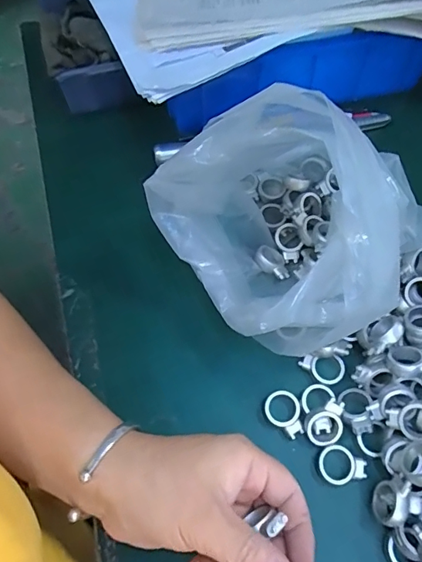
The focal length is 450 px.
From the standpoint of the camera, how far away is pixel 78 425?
259 millimetres

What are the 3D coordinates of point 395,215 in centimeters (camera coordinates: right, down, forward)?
(10.4, -3.7, 24.4)

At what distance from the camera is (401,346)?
0.315m

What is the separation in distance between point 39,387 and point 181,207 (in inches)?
5.63

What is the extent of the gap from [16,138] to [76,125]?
46.06 inches

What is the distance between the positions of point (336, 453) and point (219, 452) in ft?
0.352

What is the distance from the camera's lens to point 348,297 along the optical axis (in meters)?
0.246

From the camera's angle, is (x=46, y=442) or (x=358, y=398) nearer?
(x=46, y=442)

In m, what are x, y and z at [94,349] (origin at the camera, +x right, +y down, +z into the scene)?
(-0.088, 0.053, 0.359)

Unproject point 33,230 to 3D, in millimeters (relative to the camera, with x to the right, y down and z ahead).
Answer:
(-536, -154, 1431)

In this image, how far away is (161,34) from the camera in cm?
36.9

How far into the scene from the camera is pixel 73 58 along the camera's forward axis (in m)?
0.426

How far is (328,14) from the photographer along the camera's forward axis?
13.85 inches

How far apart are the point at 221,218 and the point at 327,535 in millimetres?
236

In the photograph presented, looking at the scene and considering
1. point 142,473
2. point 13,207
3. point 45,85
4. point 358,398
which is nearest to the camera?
point 142,473

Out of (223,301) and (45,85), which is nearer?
(223,301)

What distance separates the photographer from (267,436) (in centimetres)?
32.7

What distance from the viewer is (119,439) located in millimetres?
252

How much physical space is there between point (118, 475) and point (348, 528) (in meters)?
0.167

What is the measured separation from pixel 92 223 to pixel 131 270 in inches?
2.53

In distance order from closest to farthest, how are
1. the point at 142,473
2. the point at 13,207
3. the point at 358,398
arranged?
the point at 142,473, the point at 358,398, the point at 13,207

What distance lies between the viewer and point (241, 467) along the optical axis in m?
0.248

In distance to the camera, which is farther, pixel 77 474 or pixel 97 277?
pixel 97 277
